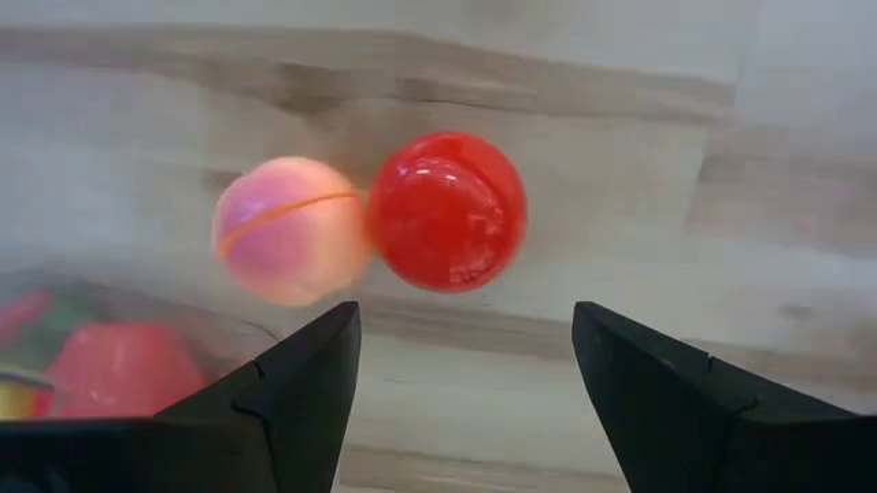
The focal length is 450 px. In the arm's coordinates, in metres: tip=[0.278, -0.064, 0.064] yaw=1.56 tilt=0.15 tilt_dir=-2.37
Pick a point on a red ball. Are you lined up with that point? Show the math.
Red ball: pixel (448, 197)
Where the gripper would land: (481, 275)
Offset right in the image ~ -0.011 m
Offset up in the image ~ 0.025 m
Image right, in the arm's axes = (cos(yaw), sin(yaw)) = (cos(1.56), sin(1.56)) = (0.011, 1.000)
Image up, in the arm's axes = (-sin(yaw), cos(yaw)) = (-1.000, 0.011)
Move = offset right * image right + offset up * image up = -0.011 * (0.011, 1.000) + 0.025 * (-1.000, 0.011) = (-0.025, -0.011) m
Goal = tip + move = (0.278, -0.064) + (-0.025, -0.011) = (0.253, -0.075) m
Distance to move = sqrt((-0.025)**2 + (-0.011)**2) = 0.027 m
Lined up (within 0.02 m)? 0.027 >= 0.02, so no
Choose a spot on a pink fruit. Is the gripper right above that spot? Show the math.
Pink fruit: pixel (291, 240)
Where the gripper would land: (481, 275)
Offset right in the image ~ -0.060 m
Offset up in the image ~ 0.010 m
Image right, in the arm's axes = (cos(yaw), sin(yaw)) = (cos(1.56), sin(1.56)) = (0.011, 1.000)
Image up, in the arm's axes = (-sin(yaw), cos(yaw)) = (-1.000, 0.011)
Move = offset right * image right + offset up * image up = -0.060 * (0.011, 1.000) + 0.010 * (-1.000, 0.011) = (-0.011, -0.060) m
Goal = tip + move = (0.278, -0.064) + (-0.011, -0.060) = (0.267, -0.124) m
Distance to move = sqrt((-0.011)**2 + (-0.060)**2) = 0.061 m
Lined up (within 0.02 m)? 0.061 >= 0.02, so no
